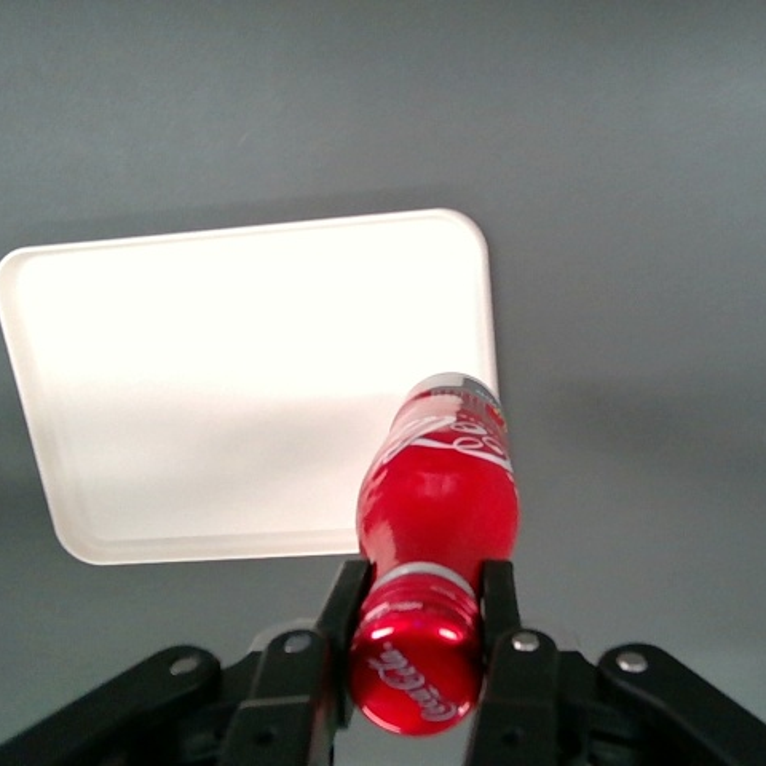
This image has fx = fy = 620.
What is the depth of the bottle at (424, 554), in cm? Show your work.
Actual size ≈ 4.0 cm
Endpoints: (361, 553), (510, 557)
Size in the image = √((510 − 361)² + (557 − 553)²) = 149 px
Distance = focal length × actual size / size in the image = 620 × 4.0 / 149 = 16.6 cm
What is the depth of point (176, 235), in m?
0.464
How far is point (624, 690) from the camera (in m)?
0.096
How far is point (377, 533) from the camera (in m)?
0.163
